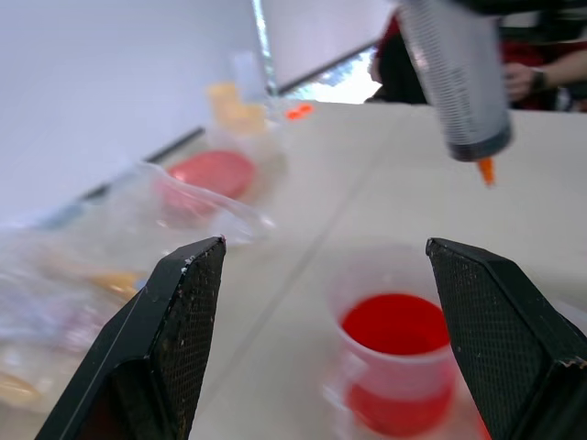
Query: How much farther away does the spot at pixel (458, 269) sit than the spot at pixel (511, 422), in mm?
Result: Roughly 22 mm
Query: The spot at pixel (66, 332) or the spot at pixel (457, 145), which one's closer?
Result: The spot at pixel (457, 145)
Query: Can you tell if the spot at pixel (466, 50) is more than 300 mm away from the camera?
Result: No
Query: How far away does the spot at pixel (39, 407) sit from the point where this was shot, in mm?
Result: Roughly 278 mm
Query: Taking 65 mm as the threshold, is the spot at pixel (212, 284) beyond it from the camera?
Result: Yes
